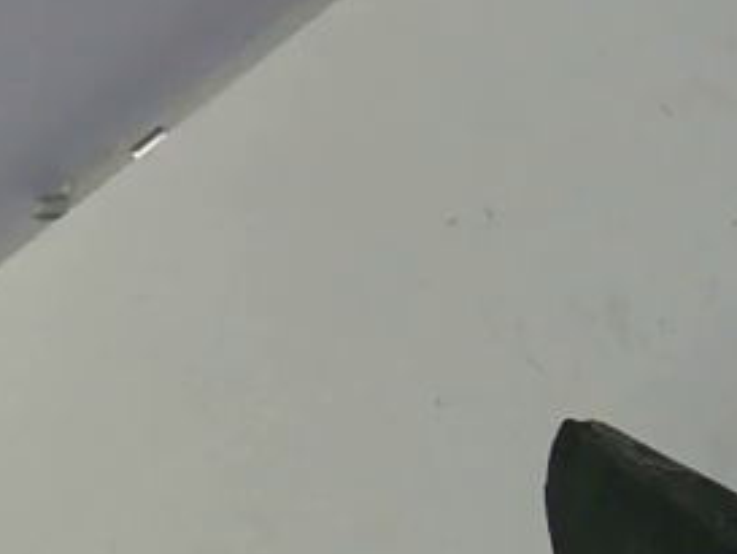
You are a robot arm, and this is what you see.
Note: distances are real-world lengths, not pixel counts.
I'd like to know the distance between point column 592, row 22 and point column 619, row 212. 97 mm.
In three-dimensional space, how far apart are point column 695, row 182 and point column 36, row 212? 416 mm.
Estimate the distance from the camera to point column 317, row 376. 506 mm.
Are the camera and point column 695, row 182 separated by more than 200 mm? Yes.
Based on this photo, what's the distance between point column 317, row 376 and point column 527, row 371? 98 mm.
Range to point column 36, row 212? 710 mm.
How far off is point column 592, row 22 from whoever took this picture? 512 mm.
